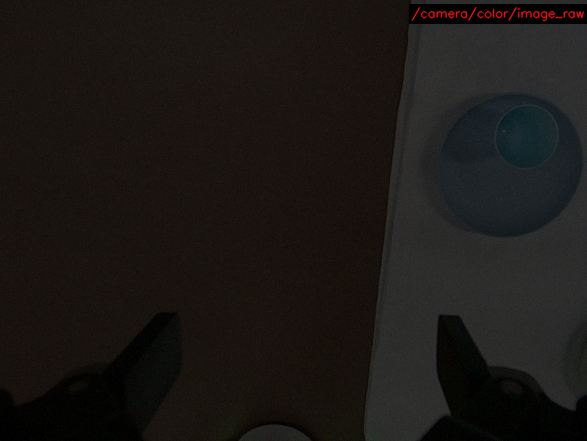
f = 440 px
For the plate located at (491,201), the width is 7.9 inches.
